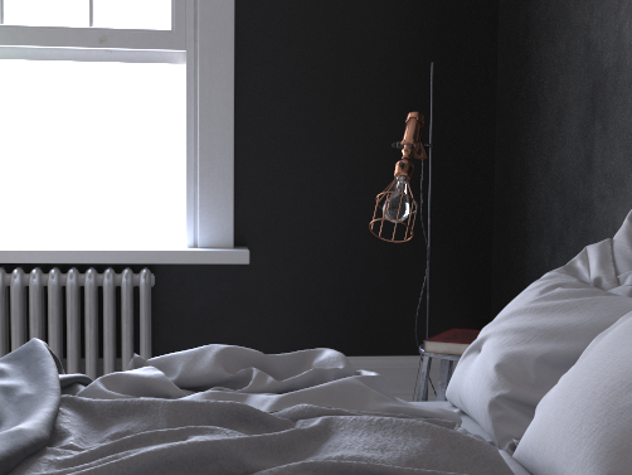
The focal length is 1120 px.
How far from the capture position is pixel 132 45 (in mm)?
5625

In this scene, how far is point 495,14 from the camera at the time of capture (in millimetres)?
5916

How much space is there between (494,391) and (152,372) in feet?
3.04

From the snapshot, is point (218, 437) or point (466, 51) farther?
point (466, 51)

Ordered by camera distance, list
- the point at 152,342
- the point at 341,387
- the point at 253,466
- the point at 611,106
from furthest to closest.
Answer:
the point at 152,342 → the point at 611,106 → the point at 341,387 → the point at 253,466

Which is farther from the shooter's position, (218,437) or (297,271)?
(297,271)

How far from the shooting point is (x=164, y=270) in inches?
229

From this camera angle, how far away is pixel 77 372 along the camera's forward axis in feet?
17.9

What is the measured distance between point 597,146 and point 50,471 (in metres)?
2.83

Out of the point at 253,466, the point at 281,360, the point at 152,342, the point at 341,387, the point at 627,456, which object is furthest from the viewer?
the point at 152,342

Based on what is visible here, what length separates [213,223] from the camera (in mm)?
5691

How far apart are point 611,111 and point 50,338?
9.27 feet

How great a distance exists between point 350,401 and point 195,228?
3044 millimetres

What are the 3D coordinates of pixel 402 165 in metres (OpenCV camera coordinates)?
(0.34, -0.29, 4.46)

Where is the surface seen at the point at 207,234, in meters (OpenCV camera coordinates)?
(-0.55, -0.01, 5.69)

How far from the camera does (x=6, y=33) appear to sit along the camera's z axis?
219 inches

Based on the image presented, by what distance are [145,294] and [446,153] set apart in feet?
5.76

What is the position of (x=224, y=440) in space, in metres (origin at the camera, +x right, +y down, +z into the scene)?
(-0.19, 0.43, 2.35)

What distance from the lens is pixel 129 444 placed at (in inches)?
97.7

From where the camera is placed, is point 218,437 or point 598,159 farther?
point 598,159

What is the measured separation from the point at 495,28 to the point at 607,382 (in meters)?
3.90

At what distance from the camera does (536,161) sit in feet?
17.1

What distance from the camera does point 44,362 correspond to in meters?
3.02
